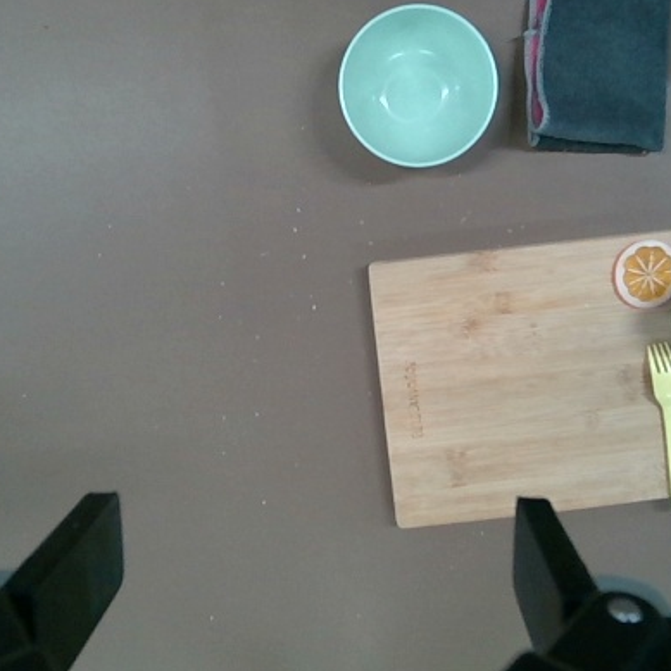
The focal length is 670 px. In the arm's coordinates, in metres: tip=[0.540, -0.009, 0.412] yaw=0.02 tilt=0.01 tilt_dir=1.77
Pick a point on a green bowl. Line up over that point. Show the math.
Green bowl: at (420, 73)
Going straight down, the gripper lands at: (351, 289)
Offset right in the picture ≈ 0.058 m
Offset up in the picture ≈ 0.177 m
Picture right, in the arm's axes = (cos(yaw), sin(yaw)) = (cos(0.02), sin(0.02)) = (1.000, 0.020)
Picture up, in the arm's axes = (-sin(yaw), cos(yaw)) = (-0.020, 1.000)
Move = offset right * picture right + offset up * picture up = 0.058 * (1.000, 0.020) + 0.177 * (-0.020, 1.000) = (0.054, 0.178) m
Goal = tip + move = (0.540, -0.009) + (0.054, 0.178) = (0.594, 0.169) m
Distance to move = sqrt(0.054^2 + 0.178^2) = 0.186 m
Already lined up (within 0.02 m)? 0.186 >= 0.02, so no
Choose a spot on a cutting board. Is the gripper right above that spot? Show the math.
Cutting board: at (514, 383)
Going straight down, the gripper lands at: (351, 289)
Offset right in the picture ≈ 0.138 m
Offset up in the picture ≈ -0.082 m
Picture right, in the arm's axes = (cos(yaw), sin(yaw)) = (cos(0.02), sin(0.02)) = (1.000, 0.020)
Picture up, in the arm's axes = (-sin(yaw), cos(yaw)) = (-0.020, 1.000)
Move = offset right * picture right + offset up * picture up = 0.138 * (1.000, 0.020) + (-0.082) * (-0.020, 1.000) = (0.140, -0.079) m
Goal = tip + move = (0.540, -0.009) + (0.140, -0.079) = (0.680, -0.088) m
Distance to move = sqrt(0.140^2 + (-0.079)^2) = 0.161 m
Lined up (within 0.02 m)? 0.161 >= 0.02, so no
